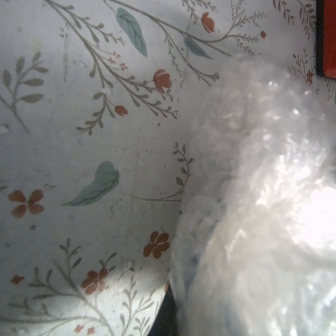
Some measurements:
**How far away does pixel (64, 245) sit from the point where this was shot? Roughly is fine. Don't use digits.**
four inches

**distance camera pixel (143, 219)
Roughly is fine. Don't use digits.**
five inches

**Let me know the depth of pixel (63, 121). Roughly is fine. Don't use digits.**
four inches

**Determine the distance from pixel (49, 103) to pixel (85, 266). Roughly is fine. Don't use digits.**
three inches

